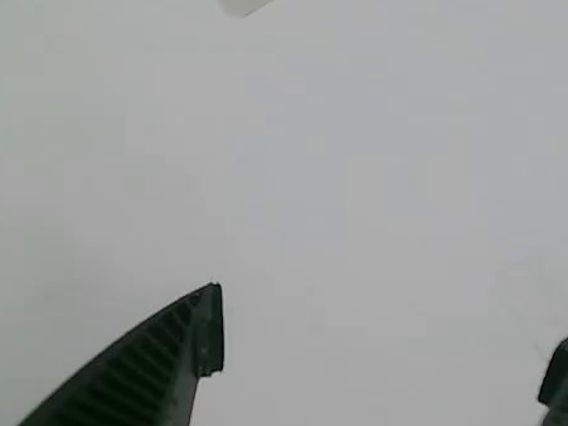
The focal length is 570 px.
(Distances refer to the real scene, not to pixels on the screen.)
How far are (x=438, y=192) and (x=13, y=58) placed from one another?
0.252 meters

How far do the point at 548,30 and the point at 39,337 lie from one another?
13.83 inches

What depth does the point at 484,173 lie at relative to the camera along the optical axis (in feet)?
1.145

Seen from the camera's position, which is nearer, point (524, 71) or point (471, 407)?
point (524, 71)

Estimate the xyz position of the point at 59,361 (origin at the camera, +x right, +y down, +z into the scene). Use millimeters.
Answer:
(-143, 94, 365)

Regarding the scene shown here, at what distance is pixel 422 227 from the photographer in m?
0.360

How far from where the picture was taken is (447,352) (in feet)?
1.301

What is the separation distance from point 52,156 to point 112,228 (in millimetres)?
54

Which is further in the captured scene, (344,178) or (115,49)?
(344,178)

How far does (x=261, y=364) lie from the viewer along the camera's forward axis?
38.7 centimetres

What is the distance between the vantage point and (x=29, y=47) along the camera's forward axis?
28.9cm

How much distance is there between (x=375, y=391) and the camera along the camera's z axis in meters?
0.409

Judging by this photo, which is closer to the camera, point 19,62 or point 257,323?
point 19,62

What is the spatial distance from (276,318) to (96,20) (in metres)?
0.207

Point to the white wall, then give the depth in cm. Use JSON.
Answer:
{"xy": [430, 120], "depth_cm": 33.3}

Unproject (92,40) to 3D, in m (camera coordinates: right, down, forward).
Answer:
(-0.099, -0.089, 0.292)

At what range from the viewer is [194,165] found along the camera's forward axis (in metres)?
0.321

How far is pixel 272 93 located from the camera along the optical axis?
1.035 feet
